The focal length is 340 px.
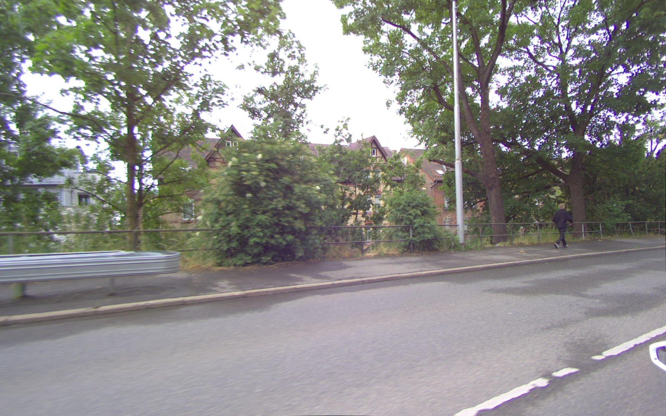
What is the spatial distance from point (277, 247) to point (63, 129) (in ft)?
25.7

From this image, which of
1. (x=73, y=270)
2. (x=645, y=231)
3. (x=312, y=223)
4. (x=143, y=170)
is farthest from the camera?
(x=645, y=231)

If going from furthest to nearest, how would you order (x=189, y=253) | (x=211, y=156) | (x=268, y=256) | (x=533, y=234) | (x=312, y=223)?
(x=211, y=156) → (x=533, y=234) → (x=312, y=223) → (x=268, y=256) → (x=189, y=253)

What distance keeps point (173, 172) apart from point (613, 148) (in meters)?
22.9

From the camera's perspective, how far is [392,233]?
37.9 feet

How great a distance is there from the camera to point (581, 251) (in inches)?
496

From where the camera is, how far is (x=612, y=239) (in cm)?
1597

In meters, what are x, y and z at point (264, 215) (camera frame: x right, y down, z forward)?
(-1.79, 0.13, 8.58)

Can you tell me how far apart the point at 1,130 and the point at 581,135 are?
2776 centimetres

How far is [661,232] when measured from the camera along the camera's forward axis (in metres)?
21.2

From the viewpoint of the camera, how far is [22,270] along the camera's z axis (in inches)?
198

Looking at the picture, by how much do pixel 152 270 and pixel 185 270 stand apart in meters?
1.72

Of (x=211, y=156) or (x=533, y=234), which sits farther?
(x=211, y=156)

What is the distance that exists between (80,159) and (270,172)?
13.2m

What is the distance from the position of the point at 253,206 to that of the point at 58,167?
1200 cm

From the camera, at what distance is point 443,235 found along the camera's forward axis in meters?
12.4

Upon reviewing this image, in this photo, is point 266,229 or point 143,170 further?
point 143,170

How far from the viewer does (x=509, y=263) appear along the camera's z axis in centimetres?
981

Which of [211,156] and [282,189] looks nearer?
[282,189]

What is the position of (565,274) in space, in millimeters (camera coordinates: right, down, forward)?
(5480, 1459, 8151)

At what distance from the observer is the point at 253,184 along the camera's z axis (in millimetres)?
8502

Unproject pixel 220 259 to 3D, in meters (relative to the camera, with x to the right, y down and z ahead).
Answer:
(-2.82, 1.15, 8.36)

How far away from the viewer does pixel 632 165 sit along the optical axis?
2103 cm
